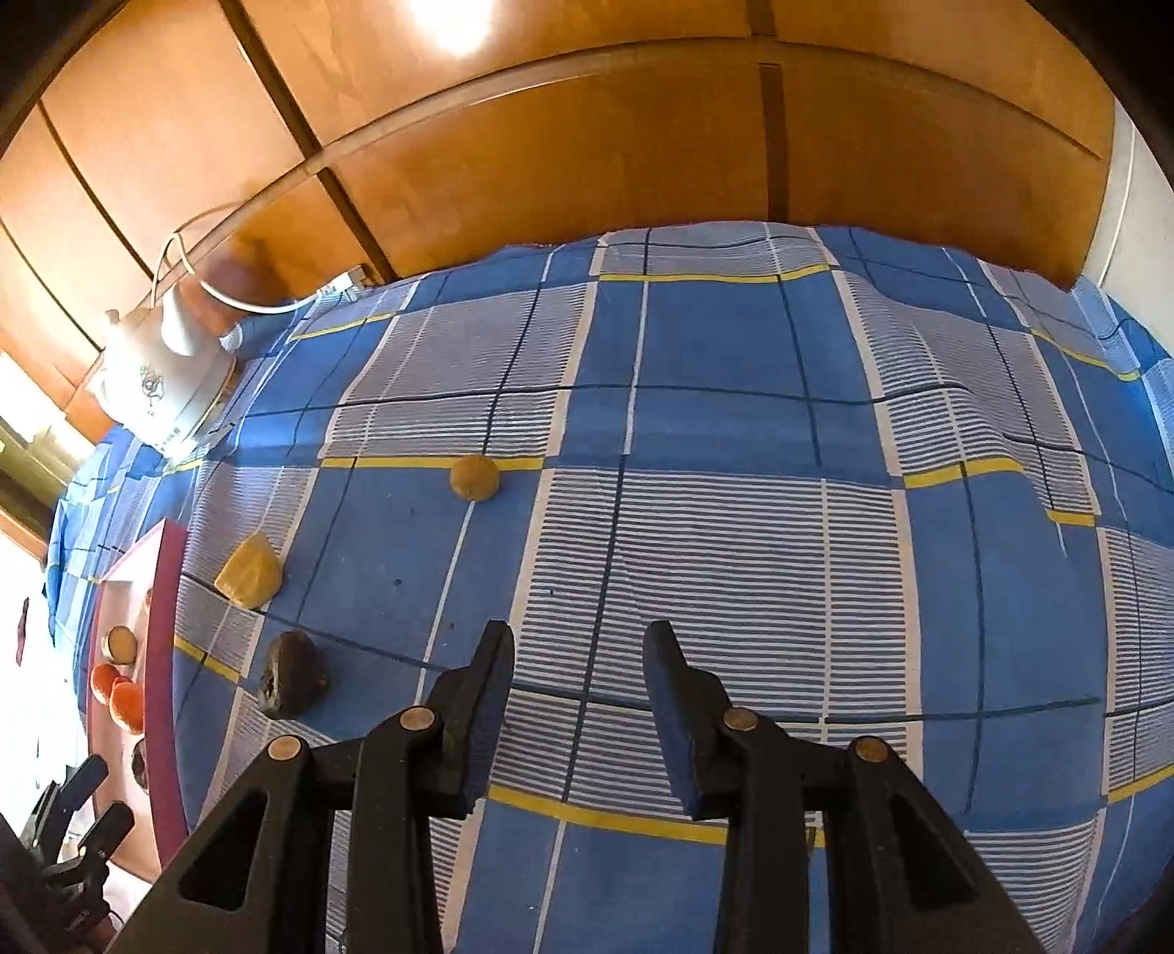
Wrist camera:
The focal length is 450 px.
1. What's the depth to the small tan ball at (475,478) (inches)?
8.5 in
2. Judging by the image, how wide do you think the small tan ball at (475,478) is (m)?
0.027 m
